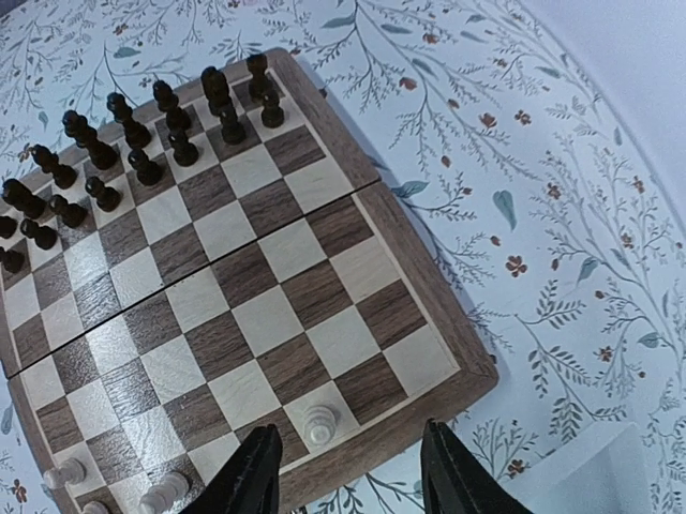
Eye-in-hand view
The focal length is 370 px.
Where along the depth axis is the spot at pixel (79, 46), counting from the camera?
around 27.8 centimetres
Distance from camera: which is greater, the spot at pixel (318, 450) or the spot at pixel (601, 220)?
the spot at pixel (601, 220)
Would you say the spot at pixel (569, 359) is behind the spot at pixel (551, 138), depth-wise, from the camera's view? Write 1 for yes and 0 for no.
0
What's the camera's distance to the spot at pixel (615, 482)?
around 19.5 centimetres
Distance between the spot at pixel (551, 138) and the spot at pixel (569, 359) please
around 19.1 centimetres
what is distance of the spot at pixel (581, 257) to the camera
around 24.9 centimetres
